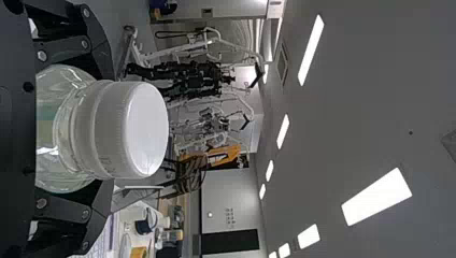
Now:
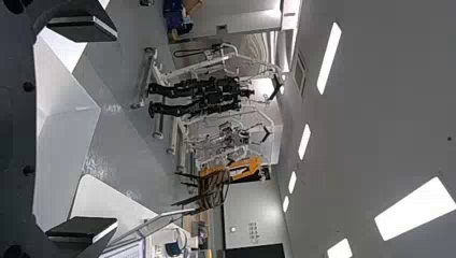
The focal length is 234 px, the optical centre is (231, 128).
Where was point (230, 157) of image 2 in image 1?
[209, 143]
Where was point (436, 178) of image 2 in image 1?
[396, 169]
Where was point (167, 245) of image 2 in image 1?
[136, 223]
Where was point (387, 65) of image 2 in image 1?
[363, 60]
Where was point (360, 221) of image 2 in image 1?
[329, 208]
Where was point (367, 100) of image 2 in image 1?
[343, 93]
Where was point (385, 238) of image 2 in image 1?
[349, 223]
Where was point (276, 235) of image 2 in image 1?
[252, 222]
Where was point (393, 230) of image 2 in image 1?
[355, 217]
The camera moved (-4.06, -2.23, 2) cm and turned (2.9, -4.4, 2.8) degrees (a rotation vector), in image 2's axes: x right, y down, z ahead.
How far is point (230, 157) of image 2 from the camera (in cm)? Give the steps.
Match in image 1: (209, 143)
Lens distortion: small
With the camera's turn undone = (209, 143) rotated by (-2.9, 4.4, -2.8) degrees = (228, 155)
Shift in x = 228 − 230 = -2 px, too small to triangulate
Depth ≈ 485.2 cm
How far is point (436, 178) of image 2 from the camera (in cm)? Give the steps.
Match in image 1: (396, 169)
Lens distortion: small
With the camera's turn undone = (396, 169) rotated by (-2.9, 4.4, -2.8) degrees = (429, 175)
Shift in x = 429 − 436 = -7 px, too small to triangulate
Depth ≈ 193.3 cm
